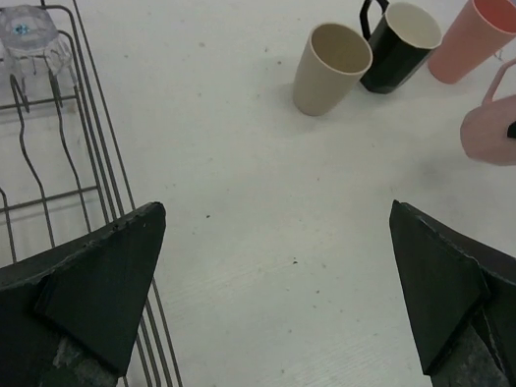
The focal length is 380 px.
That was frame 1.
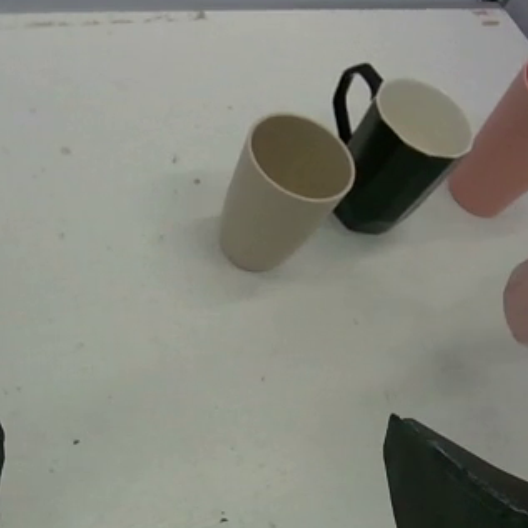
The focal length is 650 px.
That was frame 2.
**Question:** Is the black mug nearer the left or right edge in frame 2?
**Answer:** Right.

